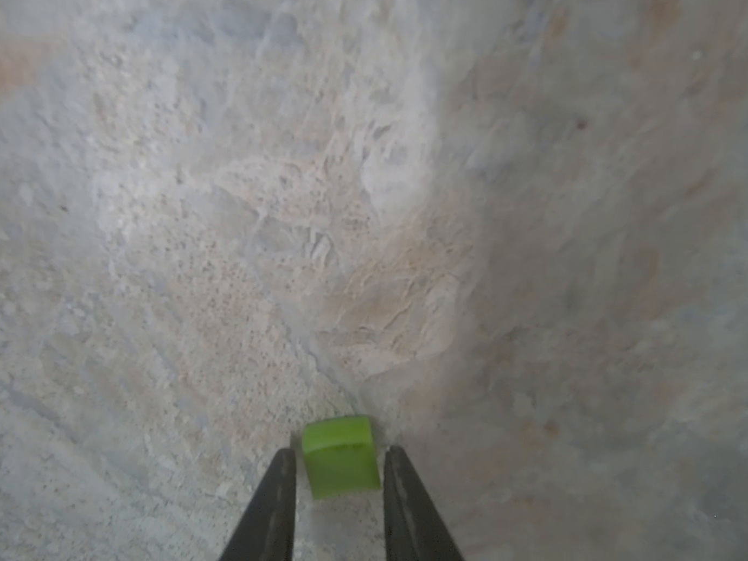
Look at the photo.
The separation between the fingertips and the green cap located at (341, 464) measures 0.003 m.
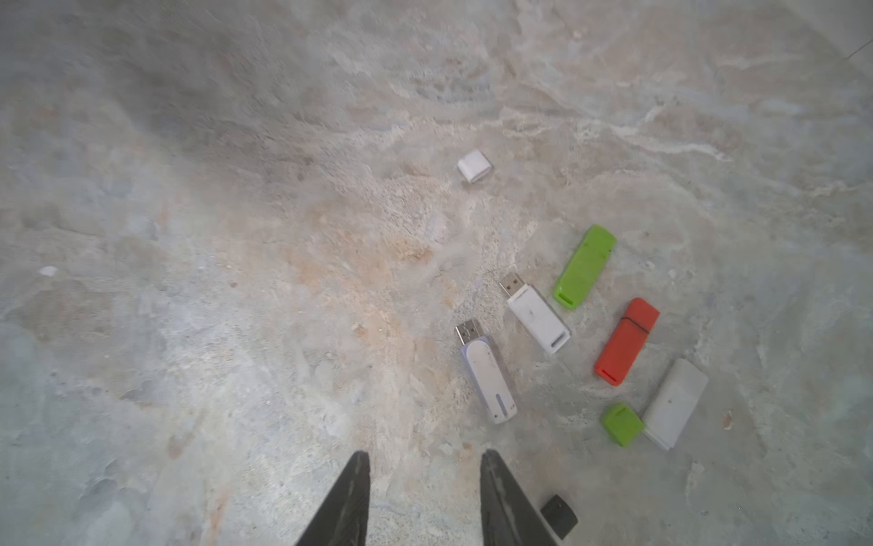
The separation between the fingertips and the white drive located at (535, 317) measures 0.132 m.
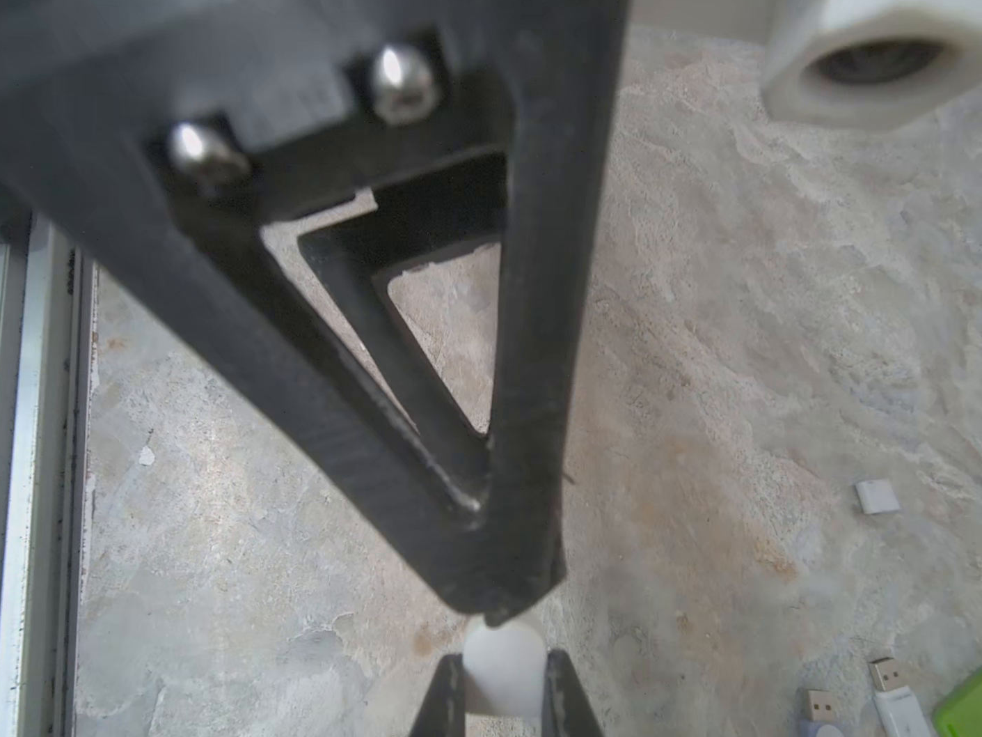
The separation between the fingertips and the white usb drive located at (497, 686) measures 0.010 m.
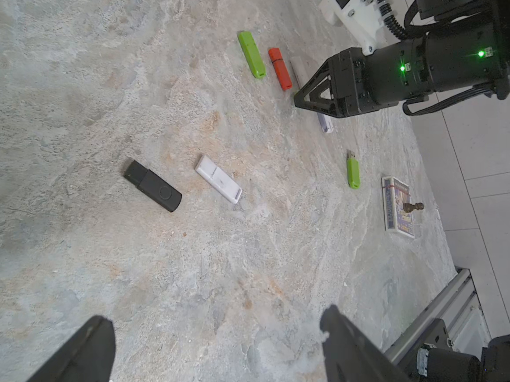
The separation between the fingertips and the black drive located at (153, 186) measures 0.165 m.
